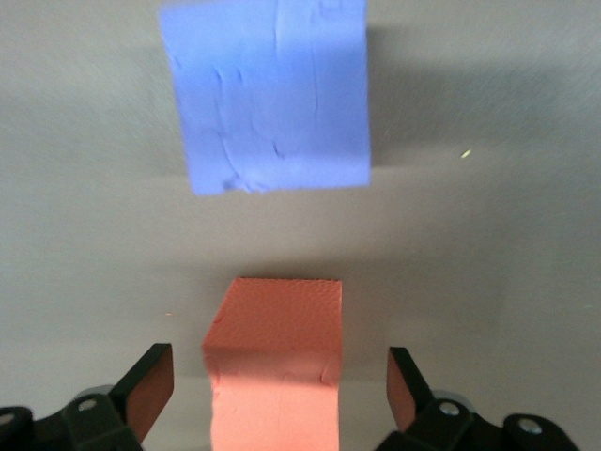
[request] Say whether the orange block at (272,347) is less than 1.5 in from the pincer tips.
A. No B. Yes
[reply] B.
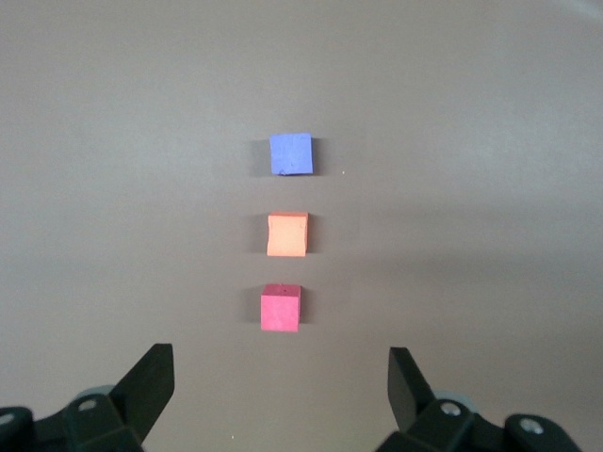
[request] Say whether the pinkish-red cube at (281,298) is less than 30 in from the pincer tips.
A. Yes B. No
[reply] A.
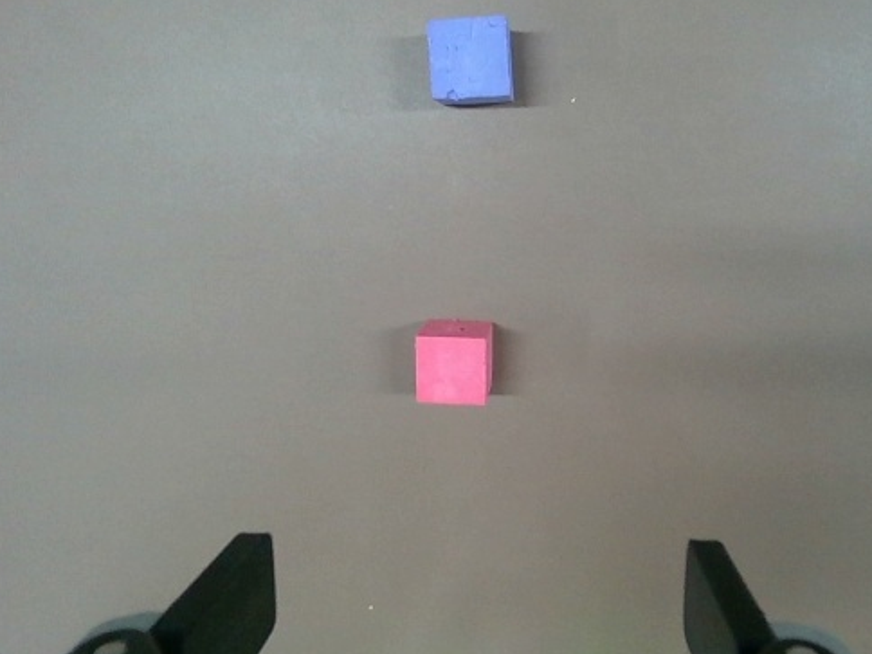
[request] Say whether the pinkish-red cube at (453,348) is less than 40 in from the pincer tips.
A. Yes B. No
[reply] A.
